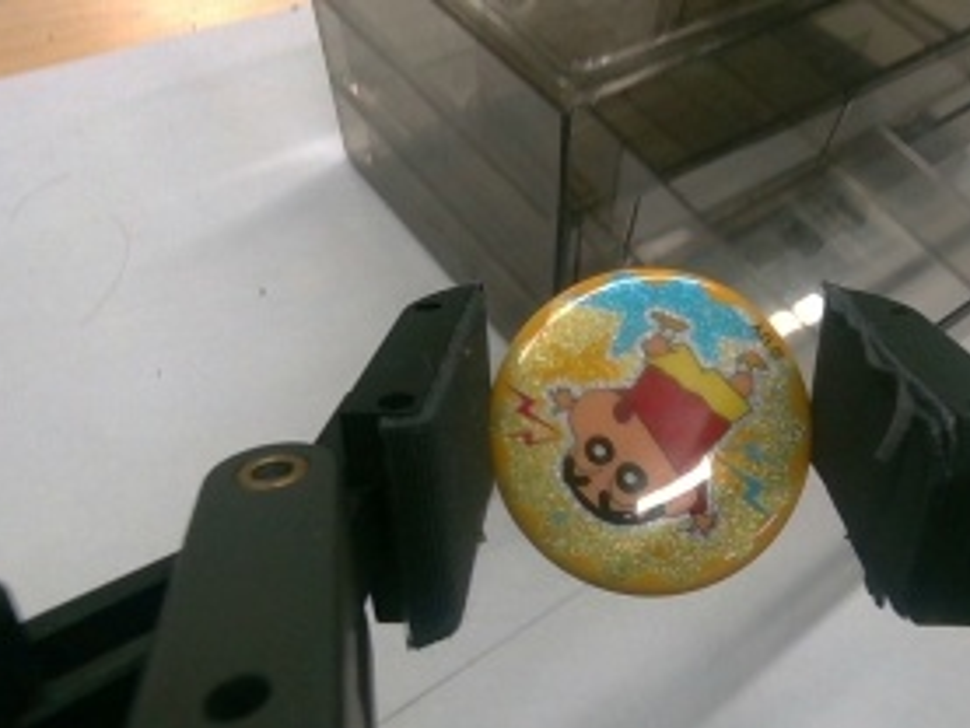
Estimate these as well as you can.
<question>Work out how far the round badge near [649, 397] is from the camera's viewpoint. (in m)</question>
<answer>About 0.092 meters.</answer>
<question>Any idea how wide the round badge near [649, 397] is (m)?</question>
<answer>About 0.040 meters.</answer>
